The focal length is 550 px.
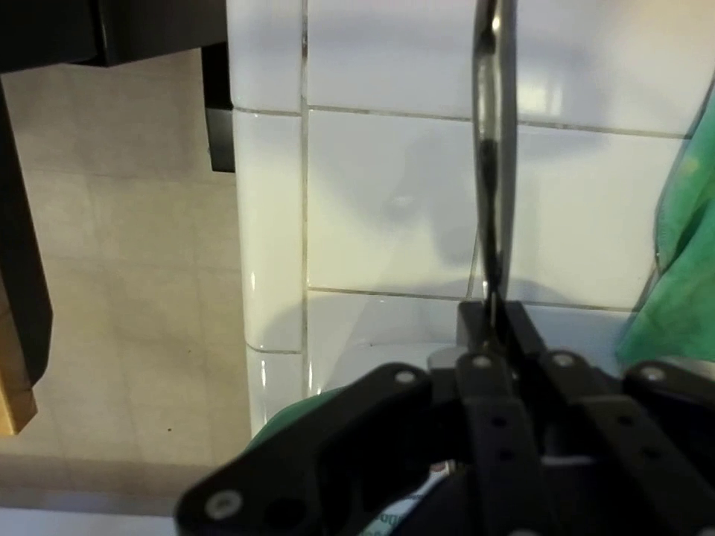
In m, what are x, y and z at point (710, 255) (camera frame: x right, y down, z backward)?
(0.203, -0.007, -0.301)

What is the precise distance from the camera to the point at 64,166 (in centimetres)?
134.2

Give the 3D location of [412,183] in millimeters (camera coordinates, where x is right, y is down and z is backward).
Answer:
(32, -49, -314)

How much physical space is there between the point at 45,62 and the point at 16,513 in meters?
1.69

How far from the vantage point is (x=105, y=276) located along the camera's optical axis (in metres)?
1.47

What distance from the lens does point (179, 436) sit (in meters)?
1.72

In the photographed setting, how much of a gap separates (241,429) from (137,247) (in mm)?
640

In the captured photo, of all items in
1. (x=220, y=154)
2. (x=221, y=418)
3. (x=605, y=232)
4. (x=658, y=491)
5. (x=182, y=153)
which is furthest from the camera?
(x=221, y=418)

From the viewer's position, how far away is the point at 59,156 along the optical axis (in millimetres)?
1332

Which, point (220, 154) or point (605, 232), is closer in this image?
point (605, 232)

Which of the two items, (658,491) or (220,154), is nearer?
(658,491)

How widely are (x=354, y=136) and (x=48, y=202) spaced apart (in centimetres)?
132.2

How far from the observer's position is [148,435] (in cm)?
172.0

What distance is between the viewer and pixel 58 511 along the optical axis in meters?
1.76

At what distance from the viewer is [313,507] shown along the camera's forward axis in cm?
8.6

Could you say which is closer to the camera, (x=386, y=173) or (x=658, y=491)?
(x=658, y=491)

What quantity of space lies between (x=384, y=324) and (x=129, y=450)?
166.2 centimetres

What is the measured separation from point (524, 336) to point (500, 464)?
63 mm

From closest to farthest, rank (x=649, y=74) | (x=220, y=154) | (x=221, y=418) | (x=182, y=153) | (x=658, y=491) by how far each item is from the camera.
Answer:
(x=658, y=491) → (x=649, y=74) → (x=220, y=154) → (x=182, y=153) → (x=221, y=418)

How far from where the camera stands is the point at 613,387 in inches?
4.53

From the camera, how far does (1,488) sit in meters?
1.86

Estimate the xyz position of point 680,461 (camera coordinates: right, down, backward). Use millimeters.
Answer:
(51, 31, -83)

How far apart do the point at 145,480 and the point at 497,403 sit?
6.455ft
